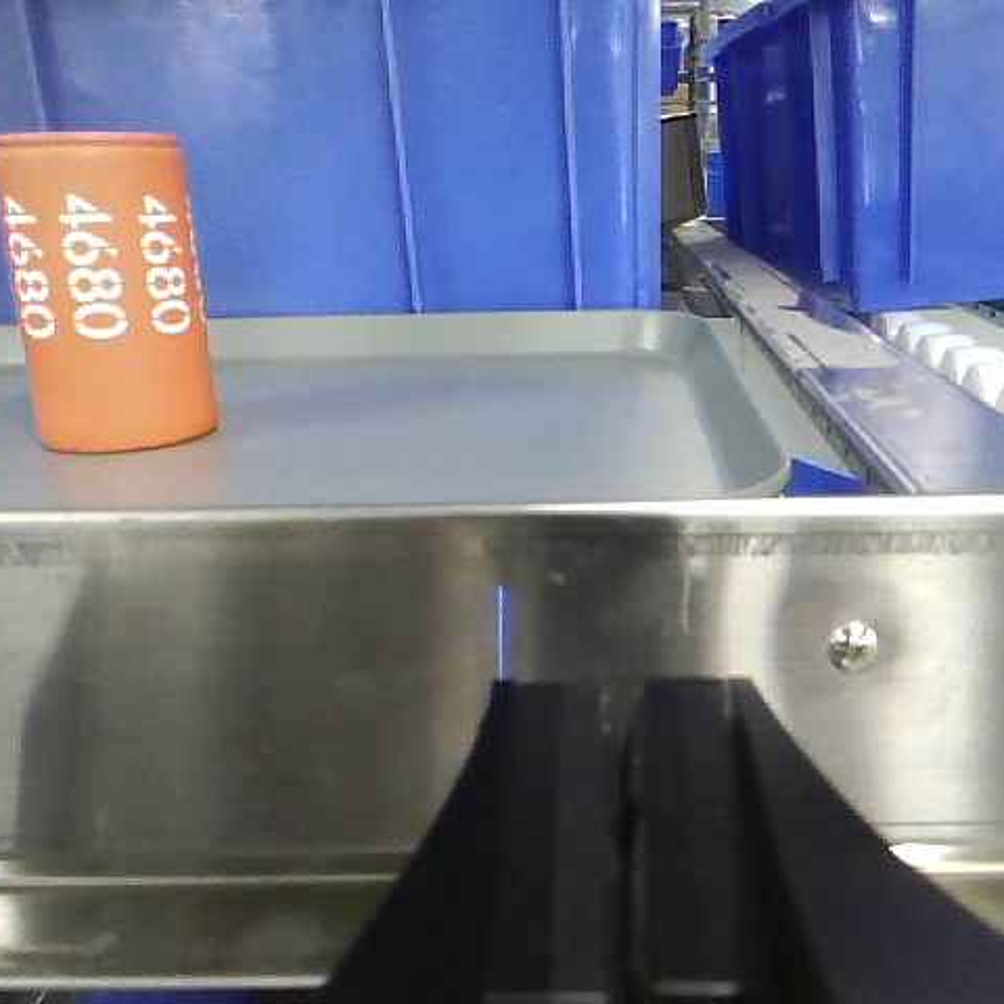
Work out how long the orange capacitor is. Answer in cm. No need to be exact. Spell it out.
=> eight centimetres
